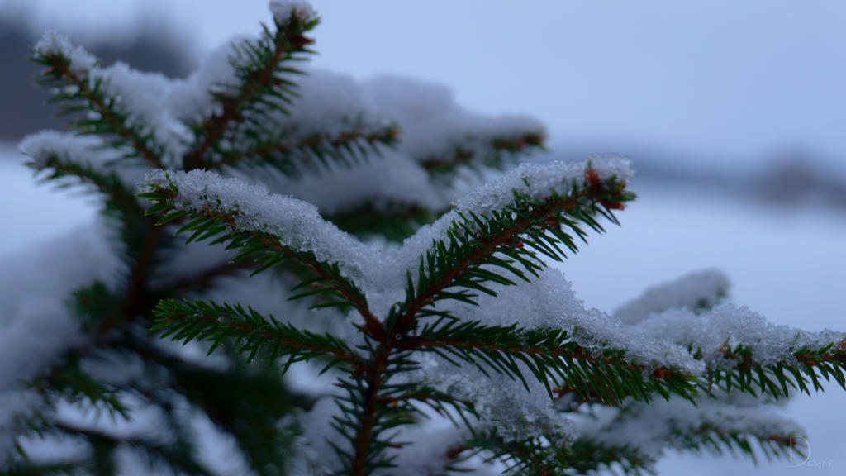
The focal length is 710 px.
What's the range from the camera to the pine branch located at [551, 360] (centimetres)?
Roughly 22.7 cm.
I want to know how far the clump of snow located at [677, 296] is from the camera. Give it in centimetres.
Roughly 33.2 cm.
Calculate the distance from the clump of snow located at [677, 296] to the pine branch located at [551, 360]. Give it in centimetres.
Roughly 13.1 cm.
